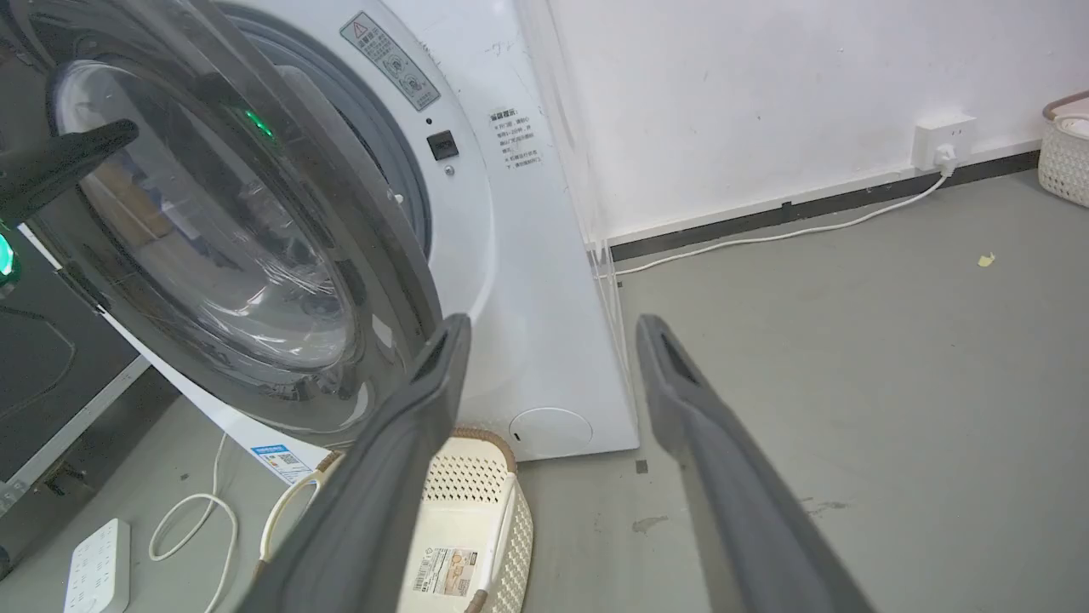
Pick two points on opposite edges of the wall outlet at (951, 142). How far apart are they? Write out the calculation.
Physical span ≈ 11.1 cm
Edge pixels: (914, 142), (973, 142)
Span in pixels = 973 − 914 = 59 px
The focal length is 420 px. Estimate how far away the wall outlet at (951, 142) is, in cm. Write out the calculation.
Distance from the camera = focal length × physical span ÷ span in pixels = 420 × 11.1 ÷ 59 = 79.0 cm
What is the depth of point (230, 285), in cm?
46.2
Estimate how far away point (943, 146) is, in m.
0.778
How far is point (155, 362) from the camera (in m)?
0.546
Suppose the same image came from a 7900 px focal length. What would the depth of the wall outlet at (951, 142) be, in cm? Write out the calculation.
Distance from the camera = focal length × physical span ÷ span in pixels = 7900 × 11.1 ÷ 59 = 1486.3 cm
